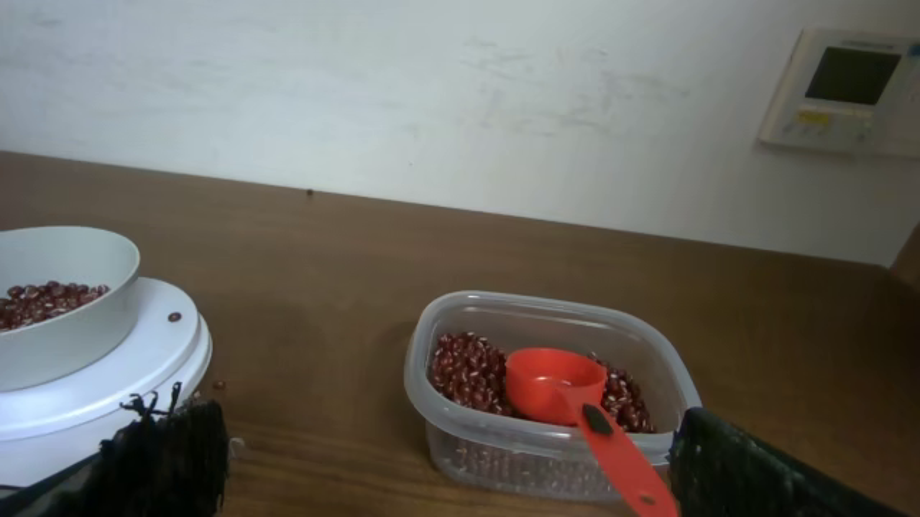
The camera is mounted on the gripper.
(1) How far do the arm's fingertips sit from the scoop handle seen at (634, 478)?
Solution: 11.9 centimetres
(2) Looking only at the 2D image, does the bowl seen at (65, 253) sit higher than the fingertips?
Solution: yes
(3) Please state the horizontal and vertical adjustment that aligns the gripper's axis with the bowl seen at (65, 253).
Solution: left: 26.4 centimetres / down: 5.6 centimetres
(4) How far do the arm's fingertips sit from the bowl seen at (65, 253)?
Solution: 34.2 centimetres
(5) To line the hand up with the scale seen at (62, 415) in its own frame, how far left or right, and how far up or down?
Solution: left: 21.0 centimetres / down: 10.8 centimetres
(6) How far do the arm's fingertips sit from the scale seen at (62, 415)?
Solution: 26.3 centimetres
